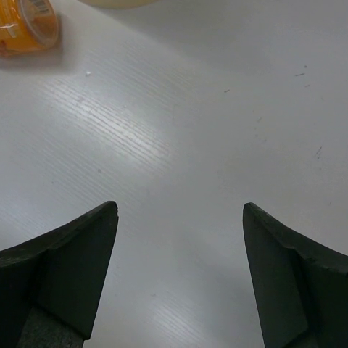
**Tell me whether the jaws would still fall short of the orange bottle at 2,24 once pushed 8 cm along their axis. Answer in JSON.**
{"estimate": true}

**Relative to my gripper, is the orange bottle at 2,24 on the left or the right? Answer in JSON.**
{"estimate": "left"}

